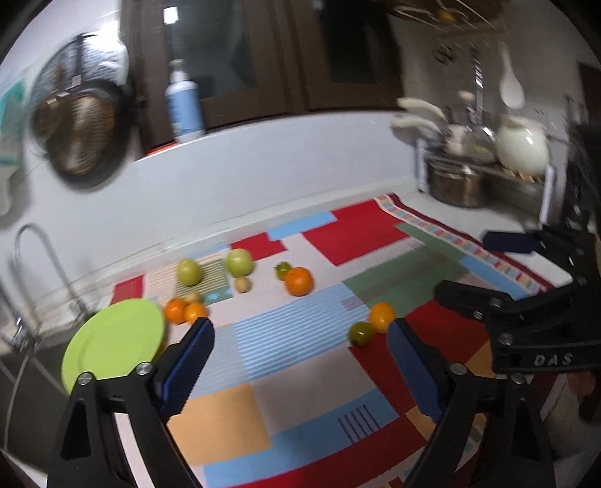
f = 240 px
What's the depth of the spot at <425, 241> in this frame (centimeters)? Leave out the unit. 40.8
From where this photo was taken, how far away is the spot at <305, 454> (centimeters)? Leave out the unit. 14.0
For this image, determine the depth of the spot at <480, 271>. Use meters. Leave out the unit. 0.300
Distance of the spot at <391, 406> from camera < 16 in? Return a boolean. true
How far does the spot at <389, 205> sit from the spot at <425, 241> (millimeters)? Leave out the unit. 182
